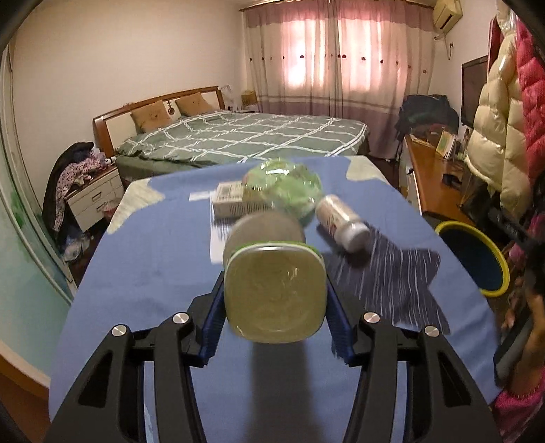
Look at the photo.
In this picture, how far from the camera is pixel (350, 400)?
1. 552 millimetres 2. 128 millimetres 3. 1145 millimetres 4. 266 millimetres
2

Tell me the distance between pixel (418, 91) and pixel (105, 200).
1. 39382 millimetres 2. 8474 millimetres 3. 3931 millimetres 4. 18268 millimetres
3

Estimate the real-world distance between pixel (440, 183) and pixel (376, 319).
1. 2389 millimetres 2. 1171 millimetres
2

